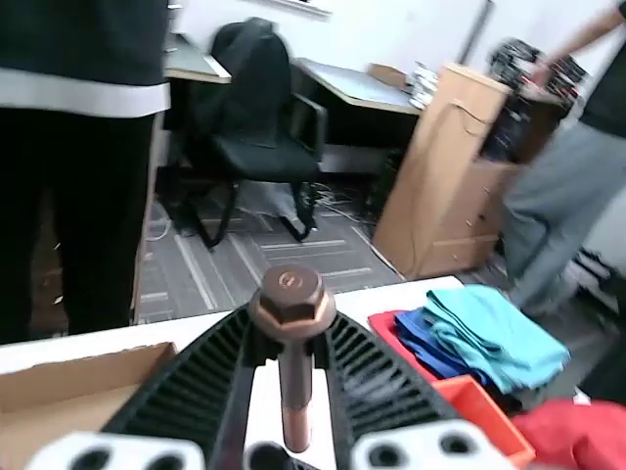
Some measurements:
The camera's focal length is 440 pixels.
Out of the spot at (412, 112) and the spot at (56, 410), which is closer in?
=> the spot at (56, 410)
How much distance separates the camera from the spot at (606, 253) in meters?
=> approx. 2.28m
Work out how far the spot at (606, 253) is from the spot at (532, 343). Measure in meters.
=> approx. 2.11m
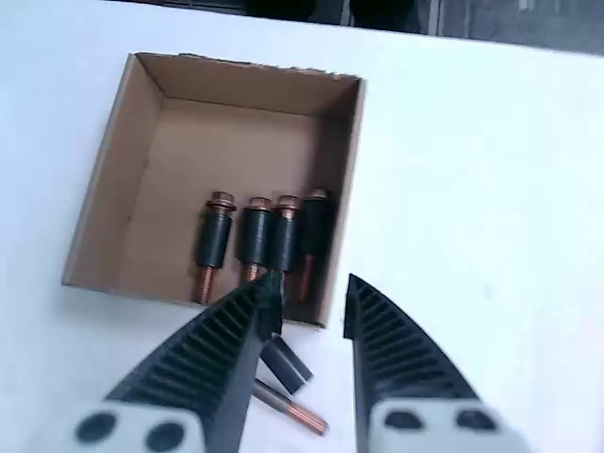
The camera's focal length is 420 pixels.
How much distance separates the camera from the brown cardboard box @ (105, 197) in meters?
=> approx. 0.26m
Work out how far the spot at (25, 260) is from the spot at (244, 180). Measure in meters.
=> approx. 0.16m
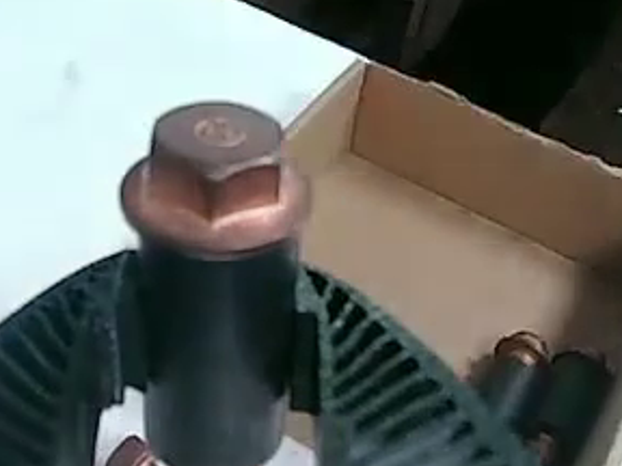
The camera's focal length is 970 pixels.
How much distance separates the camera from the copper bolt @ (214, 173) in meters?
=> approx. 0.11m
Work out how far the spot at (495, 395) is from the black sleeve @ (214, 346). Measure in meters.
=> approx. 0.24m
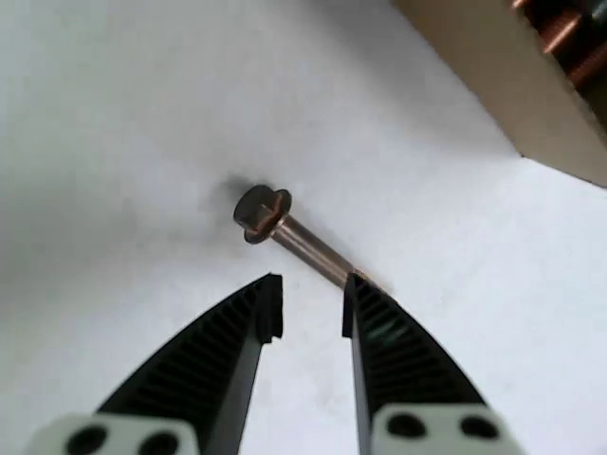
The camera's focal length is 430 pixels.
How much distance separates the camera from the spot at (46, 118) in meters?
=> approx. 0.13m
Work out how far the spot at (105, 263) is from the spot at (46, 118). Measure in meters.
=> approx. 0.05m
